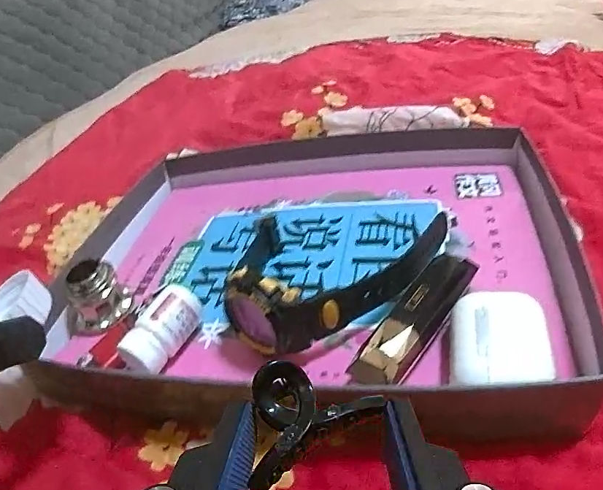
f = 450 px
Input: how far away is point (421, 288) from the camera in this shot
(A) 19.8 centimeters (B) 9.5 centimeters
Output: (A) 19.8 centimeters
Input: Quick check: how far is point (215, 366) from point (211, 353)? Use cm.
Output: 1.0 centimeters.
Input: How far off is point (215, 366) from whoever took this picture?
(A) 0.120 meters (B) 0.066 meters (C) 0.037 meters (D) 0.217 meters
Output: (D) 0.217 meters
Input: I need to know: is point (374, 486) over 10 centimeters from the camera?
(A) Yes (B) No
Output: (A) Yes
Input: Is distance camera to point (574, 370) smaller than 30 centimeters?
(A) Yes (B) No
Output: (A) Yes
